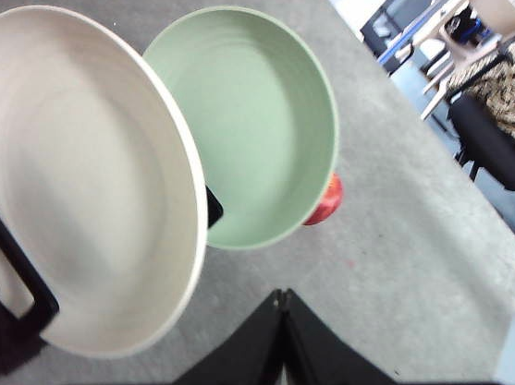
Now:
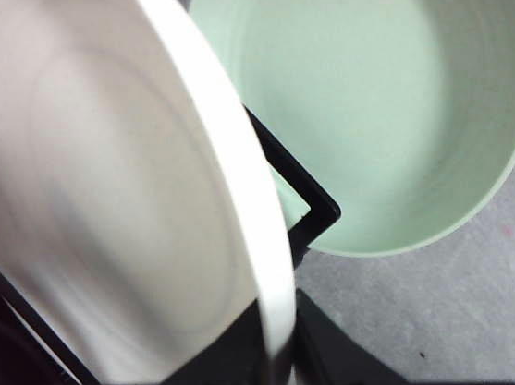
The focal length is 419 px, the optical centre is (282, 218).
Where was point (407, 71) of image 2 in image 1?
[274, 129]
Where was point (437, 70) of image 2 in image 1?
[291, 131]
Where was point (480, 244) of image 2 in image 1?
[329, 269]
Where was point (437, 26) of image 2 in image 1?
[292, 106]
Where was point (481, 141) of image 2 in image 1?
[311, 176]
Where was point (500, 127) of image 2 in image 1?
[321, 168]
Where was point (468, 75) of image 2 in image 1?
[306, 136]
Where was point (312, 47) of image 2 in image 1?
[219, 105]
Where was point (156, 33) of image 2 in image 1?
[136, 72]
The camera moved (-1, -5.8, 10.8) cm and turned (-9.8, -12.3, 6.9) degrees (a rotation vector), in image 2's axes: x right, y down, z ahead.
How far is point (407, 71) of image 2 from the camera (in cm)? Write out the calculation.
In image 1: (274, 129)
Lens distortion: small
Without the rotation = (274, 129) rotated by (9.8, 12.3, -6.9) degrees = (351, 44)
Shift in x = 351 - 407 = -56 px
Pixels from centre = 351 - 282 = 69 px
Depth = (focal length * move right - pixels from centre * move ahead) / shift = (419 * (-1) - 69 * 10.8) / (-56) = (-419 - 745.2) / (-56) = -1164.2 / (-56) = 20.8 cm
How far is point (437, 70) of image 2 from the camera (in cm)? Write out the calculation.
In image 1: (291, 131)
Lens distortion: small
Without the rotation = (291, 131) rotated by (9.8, 12.3, -6.9) degrees = (370, 43)
Shift in x = 370 - 437 = -67 px
Pixels from centre = 370 - 282 = 88 px
Depth = (focal length * move right - pixels from centre * move ahead) / shift = (419 * (-1) - 88 * 10.8) / (-67) = (-419 - 950.4) / (-67) = -1369.4 / (-67) = 20.4 cm
